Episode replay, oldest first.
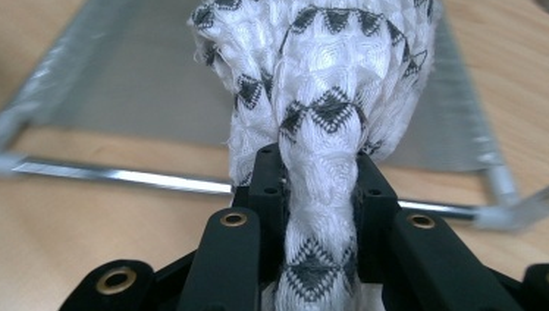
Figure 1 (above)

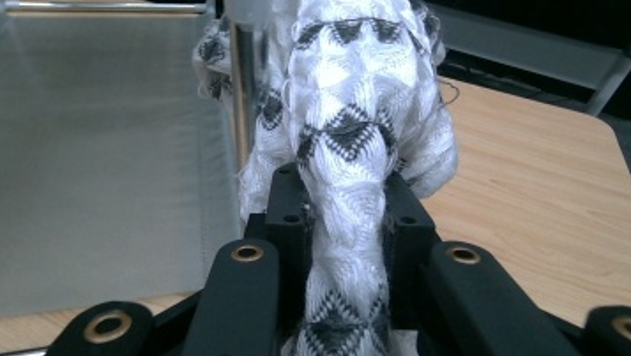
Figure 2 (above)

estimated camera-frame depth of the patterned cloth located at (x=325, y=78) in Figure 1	8.2 cm
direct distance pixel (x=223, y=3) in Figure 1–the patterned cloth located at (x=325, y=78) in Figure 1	3.9 cm
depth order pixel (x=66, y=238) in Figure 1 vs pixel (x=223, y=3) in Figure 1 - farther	pixel (x=66, y=238) in Figure 1
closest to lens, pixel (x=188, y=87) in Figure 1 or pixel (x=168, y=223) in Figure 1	pixel (x=168, y=223) in Figure 1
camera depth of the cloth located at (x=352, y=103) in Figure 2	8.8 cm
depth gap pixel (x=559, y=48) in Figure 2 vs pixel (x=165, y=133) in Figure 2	108.5 cm
